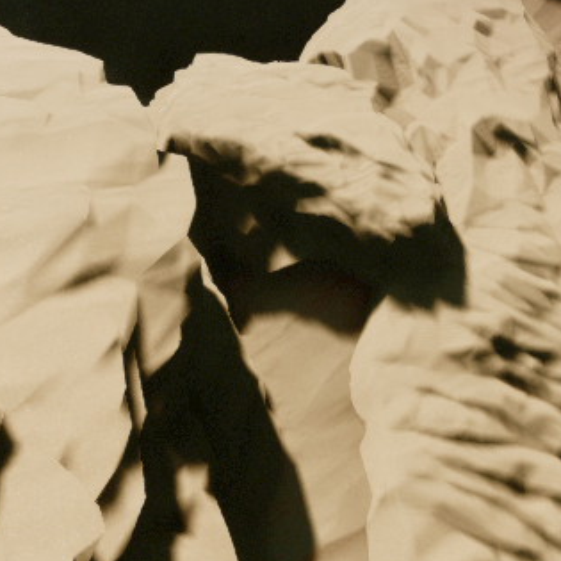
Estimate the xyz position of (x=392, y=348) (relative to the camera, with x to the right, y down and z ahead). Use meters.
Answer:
(1.94, 1.09, 10.77)

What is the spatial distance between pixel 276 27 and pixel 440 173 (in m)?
8.61

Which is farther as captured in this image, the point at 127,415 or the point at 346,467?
the point at 346,467

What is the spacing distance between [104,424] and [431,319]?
21.5 feet

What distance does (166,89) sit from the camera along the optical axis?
11644 mm

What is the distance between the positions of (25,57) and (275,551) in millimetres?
9120

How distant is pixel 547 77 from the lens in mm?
15379

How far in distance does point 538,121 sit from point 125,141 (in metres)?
10.4

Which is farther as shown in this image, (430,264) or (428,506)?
(430,264)

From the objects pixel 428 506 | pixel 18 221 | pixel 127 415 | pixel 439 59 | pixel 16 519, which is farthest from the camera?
pixel 439 59

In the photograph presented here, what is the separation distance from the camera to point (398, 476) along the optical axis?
10030 millimetres

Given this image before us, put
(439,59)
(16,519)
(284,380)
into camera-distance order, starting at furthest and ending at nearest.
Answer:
(439,59) → (284,380) → (16,519)

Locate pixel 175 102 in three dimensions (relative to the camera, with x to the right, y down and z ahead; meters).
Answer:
(-2.12, -3.58, 10.84)

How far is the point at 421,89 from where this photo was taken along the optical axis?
1358 centimetres

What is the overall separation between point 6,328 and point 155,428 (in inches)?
91.1

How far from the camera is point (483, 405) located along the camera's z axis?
35.9 ft

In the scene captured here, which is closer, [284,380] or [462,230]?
[284,380]

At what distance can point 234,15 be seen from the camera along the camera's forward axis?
1709cm

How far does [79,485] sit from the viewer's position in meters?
5.95

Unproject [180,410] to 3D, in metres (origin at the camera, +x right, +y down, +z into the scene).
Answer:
(-1.40, 1.70, 8.20)

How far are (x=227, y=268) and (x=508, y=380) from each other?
18.3 ft

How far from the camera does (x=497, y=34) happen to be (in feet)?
51.3

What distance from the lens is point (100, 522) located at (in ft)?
19.2
